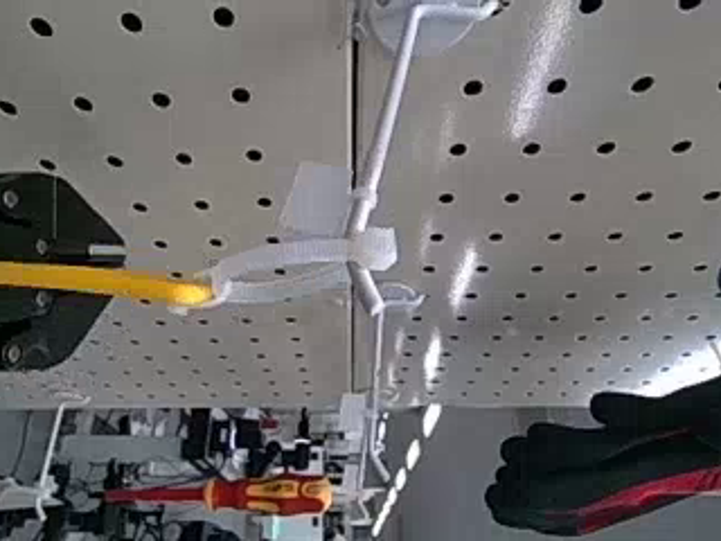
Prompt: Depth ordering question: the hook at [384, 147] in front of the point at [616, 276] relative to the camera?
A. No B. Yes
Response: B.

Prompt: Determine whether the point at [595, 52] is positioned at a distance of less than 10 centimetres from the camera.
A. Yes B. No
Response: B.

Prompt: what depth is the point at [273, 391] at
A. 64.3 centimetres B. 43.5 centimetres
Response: B.

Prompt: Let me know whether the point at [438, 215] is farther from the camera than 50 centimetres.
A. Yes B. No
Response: B.

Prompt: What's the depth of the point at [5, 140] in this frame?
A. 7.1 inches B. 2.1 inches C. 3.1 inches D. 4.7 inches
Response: A.

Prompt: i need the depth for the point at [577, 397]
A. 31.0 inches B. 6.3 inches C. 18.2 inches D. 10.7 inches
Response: C.

